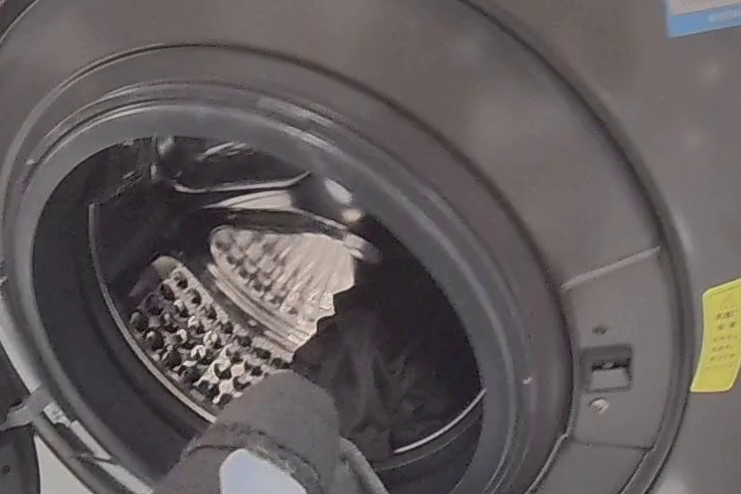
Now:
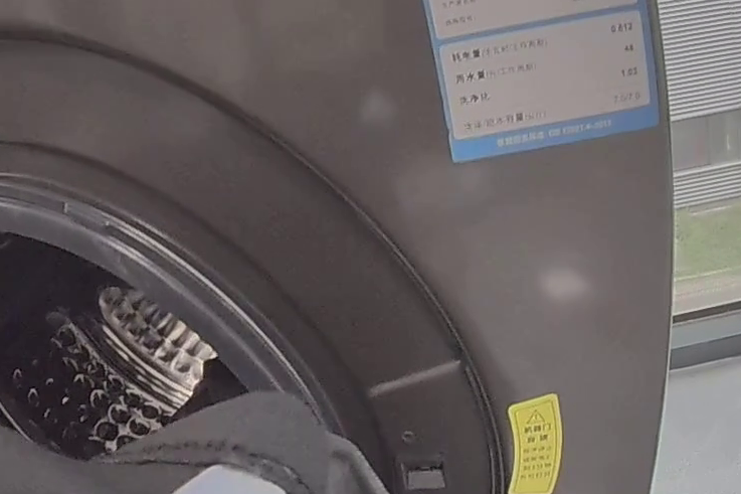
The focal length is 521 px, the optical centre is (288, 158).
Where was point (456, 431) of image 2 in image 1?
[647, 322]
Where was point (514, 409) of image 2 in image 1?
[708, 294]
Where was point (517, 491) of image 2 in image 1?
[699, 385]
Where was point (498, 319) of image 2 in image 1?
[701, 199]
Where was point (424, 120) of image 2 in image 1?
out of view
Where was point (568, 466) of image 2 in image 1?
out of view
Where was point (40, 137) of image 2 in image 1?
[232, 33]
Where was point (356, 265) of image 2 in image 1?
[569, 146]
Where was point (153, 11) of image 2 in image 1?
out of view
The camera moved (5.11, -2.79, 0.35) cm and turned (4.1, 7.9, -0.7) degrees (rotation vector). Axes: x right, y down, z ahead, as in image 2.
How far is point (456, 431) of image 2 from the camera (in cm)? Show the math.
Match in image 1: (647, 322)
Lens distortion: too large to triangulate
Estimated depth ≈ 18.8 cm
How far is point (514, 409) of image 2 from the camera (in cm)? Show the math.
Match in image 1: (708, 294)
Lens distortion: too large to triangulate
Estimated depth ≈ 17.6 cm
